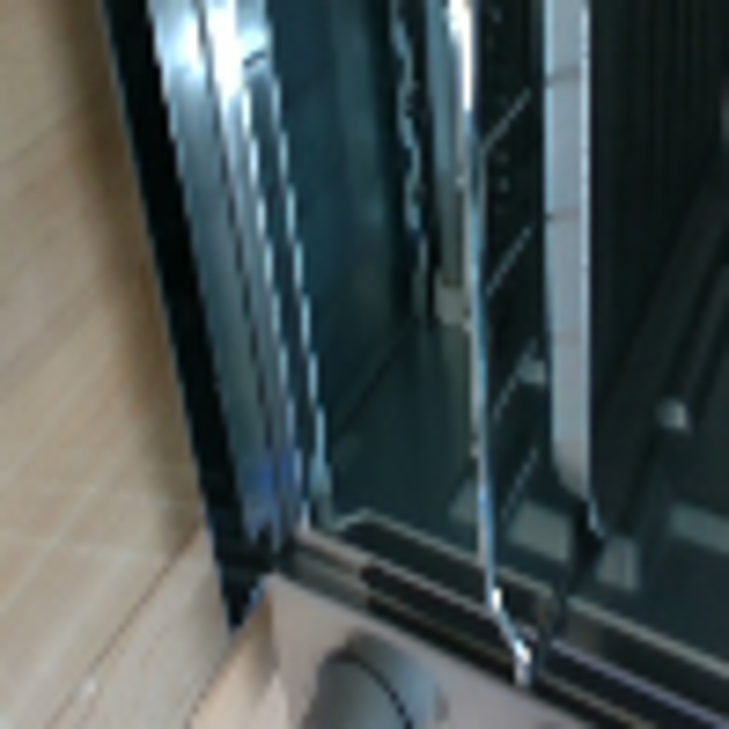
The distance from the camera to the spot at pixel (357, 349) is 0.299 meters.
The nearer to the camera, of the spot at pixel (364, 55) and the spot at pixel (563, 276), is the spot at pixel (563, 276).
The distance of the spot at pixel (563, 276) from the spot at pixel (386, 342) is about 0.112 meters.
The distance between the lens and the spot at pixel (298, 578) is 0.276 meters.
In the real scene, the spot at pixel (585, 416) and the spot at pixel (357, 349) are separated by 0.095 meters, point to point.
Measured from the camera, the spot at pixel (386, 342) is 0.315 meters away.
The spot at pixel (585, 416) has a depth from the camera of 0.224 meters.
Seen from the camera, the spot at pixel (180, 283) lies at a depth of 0.241 meters.
